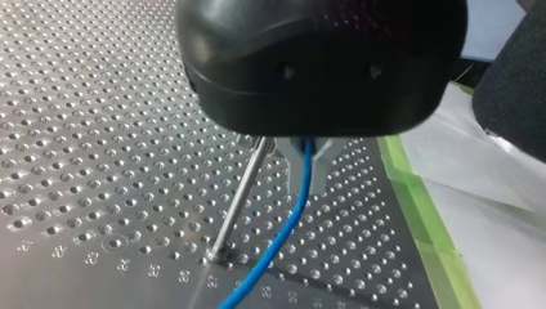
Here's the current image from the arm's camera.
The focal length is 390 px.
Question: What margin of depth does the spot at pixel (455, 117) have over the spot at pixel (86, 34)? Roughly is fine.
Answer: roughly 30 cm

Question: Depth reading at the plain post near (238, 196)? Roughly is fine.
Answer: roughly 25 cm

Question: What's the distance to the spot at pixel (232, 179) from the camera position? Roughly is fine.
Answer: roughly 36 cm

